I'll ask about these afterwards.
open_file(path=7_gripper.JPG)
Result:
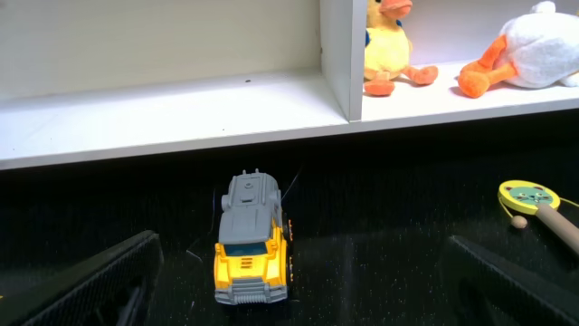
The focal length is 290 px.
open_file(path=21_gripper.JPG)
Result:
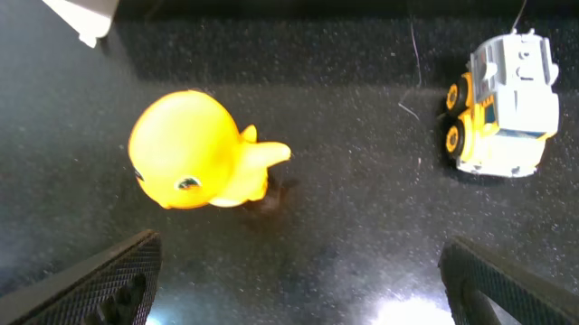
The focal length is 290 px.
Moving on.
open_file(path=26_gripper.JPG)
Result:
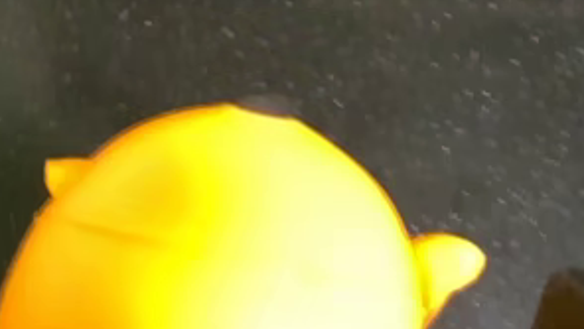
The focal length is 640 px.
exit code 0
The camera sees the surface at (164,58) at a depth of 23 centimeters.
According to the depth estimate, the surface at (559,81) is 23 centimeters from the camera.
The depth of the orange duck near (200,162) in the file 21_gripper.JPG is 16 centimeters.
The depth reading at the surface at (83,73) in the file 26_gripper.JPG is 22 centimeters.
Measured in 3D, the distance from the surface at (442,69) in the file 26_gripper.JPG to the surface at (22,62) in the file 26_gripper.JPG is 15 centimeters.
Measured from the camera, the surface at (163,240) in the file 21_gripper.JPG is 28 centimeters away.
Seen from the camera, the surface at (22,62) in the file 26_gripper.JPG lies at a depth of 22 centimeters.
